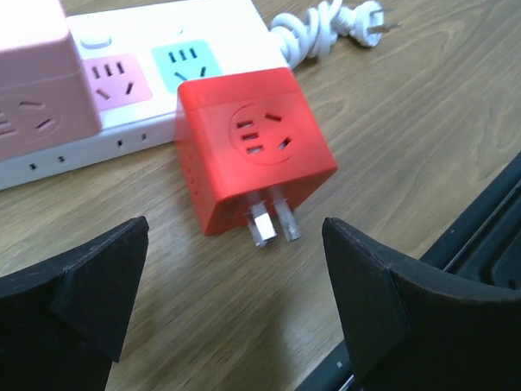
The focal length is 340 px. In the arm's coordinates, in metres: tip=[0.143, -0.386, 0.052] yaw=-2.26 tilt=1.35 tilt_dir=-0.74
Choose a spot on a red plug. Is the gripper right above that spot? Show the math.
Red plug: at (252, 148)
Where the gripper would land: (221, 250)
Gap right in the image: about 0.004 m
Gap up in the image: about 0.028 m
Image right, in the arm's axes = (cos(yaw), sin(yaw)) = (cos(-2.26), sin(-2.26)) = (-0.636, -0.772)
Image up, in the arm's axes = (-sin(yaw), cos(yaw)) = (0.772, -0.636)
Move = gap right * image right + gap up * image up = 0.004 * (-0.636, -0.772) + 0.028 * (0.772, -0.636) = (0.019, -0.021) m
New position = tip + move = (0.143, -0.386) + (0.019, -0.021) = (0.162, -0.407) m
Length of the move = sqrt(0.019^2 + (-0.021)^2) = 0.028 m
Lined up (within 0.02 m)? 0.028 >= 0.02, so no
